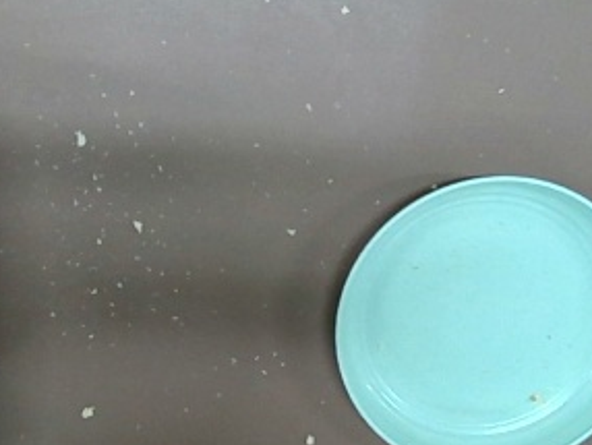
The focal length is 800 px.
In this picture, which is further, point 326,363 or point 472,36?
point 326,363

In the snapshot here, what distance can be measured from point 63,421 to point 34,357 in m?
0.049

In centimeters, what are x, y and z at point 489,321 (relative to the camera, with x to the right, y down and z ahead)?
(12.5, 6.4, 53.8)

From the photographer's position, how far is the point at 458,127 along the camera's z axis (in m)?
0.510

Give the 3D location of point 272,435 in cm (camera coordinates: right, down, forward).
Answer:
(-1.7, 14.4, 54.9)

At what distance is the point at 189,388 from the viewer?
0.536 metres

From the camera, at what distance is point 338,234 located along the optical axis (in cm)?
52.0

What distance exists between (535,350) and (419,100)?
0.184 meters

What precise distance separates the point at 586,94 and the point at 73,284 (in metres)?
0.346

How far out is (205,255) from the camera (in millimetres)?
515

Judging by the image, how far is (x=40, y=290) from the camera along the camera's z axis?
511 mm

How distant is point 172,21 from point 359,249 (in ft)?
0.609

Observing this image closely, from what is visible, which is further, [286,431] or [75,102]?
[286,431]

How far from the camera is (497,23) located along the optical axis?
0.497m

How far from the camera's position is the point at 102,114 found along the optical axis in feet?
1.604

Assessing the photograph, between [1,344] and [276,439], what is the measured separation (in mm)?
195

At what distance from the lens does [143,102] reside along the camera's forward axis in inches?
19.27

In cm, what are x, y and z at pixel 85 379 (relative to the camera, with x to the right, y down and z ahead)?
(-14.1, 10.5, 52.8)

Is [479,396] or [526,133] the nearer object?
[526,133]

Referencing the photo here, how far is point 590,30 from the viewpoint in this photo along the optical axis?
1.651ft

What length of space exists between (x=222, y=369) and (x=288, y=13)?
0.234 m
